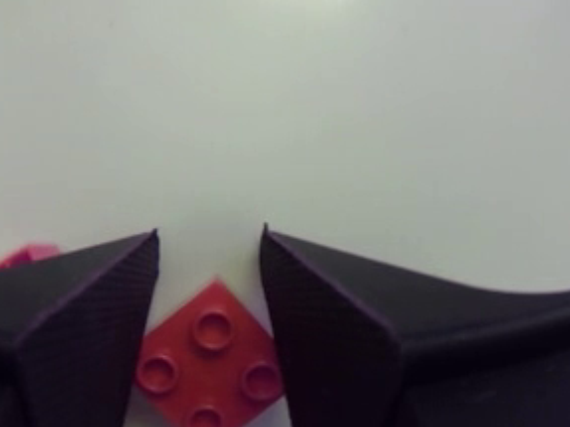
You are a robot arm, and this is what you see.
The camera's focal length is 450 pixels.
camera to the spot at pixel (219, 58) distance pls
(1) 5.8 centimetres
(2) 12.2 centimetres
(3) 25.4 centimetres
2
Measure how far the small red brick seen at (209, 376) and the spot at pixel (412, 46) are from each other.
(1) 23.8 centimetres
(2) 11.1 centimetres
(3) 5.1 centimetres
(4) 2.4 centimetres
2
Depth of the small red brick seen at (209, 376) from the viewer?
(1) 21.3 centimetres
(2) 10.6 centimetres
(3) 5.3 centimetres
2
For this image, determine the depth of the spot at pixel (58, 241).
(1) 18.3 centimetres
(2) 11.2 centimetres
2
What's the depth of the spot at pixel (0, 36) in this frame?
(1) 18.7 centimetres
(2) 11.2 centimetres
2
